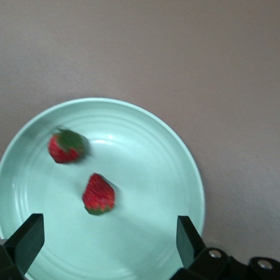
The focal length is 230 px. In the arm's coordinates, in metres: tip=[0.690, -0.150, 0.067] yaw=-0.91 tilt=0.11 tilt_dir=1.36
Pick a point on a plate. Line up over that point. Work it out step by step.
Plate: at (187, 175)
Going straight down, the gripper lands at: (119, 203)
Gap right in the image ≈ 0.065 m
Gap up in the image ≈ 0.030 m
Image right, in the arm's axes = (cos(yaw), sin(yaw)) = (cos(-0.91), sin(-0.91)) = (0.614, -0.790)
Image up, in the arm's axes = (-sin(yaw), cos(yaw)) = (0.790, 0.614)
Move = gap right × image right + gap up × image up = 0.065 × (0.614, -0.790) + 0.030 × (0.790, 0.614) = (0.064, -0.033) m
New position = tip + move = (0.690, -0.150) + (0.064, -0.033) = (0.754, -0.183) m
Length of the move = √(0.064² + (-0.033)²) = 0.072 m
Already lined up (within 0.02 m)? 0.072 ≥ 0.02, so no
